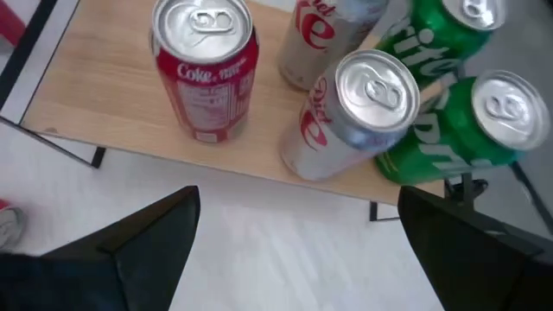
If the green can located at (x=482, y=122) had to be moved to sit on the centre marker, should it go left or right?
left
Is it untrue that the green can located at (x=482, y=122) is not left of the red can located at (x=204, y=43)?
no
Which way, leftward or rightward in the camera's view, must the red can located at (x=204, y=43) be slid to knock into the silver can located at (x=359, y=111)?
rightward
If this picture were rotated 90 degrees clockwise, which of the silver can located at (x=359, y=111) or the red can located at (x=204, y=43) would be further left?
the silver can
